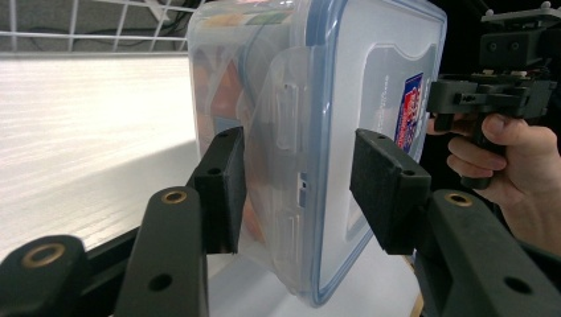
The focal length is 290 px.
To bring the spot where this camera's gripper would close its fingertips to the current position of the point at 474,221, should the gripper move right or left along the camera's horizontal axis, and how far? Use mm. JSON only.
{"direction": "right", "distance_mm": 34}

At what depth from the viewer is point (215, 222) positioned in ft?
0.27

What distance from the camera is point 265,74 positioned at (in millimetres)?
110

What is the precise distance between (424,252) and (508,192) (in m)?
0.27

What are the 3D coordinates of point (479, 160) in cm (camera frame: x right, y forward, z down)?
(18.7, 26.5, 0.2)

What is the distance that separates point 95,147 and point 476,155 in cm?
41.5

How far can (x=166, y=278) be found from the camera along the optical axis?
52mm

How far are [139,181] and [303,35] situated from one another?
12.35 inches

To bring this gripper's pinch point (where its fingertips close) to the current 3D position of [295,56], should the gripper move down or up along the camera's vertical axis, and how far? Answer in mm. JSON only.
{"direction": "up", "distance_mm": 42}

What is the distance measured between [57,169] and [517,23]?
46.5 cm

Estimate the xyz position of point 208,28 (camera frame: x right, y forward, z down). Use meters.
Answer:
(-0.033, 0.135, -0.061)

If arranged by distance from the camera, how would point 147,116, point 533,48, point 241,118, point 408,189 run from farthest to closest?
point 147,116
point 533,48
point 241,118
point 408,189

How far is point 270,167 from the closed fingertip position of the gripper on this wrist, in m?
0.02

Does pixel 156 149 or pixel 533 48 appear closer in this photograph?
pixel 533 48

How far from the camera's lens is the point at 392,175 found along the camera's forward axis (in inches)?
3.19

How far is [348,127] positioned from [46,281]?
114mm

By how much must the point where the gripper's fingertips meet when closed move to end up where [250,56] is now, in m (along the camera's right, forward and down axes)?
(-0.022, 0.002, -0.047)

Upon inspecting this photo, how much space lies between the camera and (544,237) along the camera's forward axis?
276 millimetres

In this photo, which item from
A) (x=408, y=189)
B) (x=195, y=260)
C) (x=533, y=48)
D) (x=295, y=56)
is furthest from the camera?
(x=533, y=48)

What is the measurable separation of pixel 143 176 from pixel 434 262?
1.140 feet

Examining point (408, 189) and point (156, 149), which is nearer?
point (408, 189)

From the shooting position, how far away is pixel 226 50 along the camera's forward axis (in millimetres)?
125

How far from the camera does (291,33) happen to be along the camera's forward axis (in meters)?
0.10

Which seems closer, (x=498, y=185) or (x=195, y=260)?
(x=195, y=260)

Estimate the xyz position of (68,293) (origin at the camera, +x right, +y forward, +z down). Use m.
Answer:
(-0.040, 0.053, 0.026)

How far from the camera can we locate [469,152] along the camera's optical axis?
0.27 metres

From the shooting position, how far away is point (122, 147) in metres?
0.36
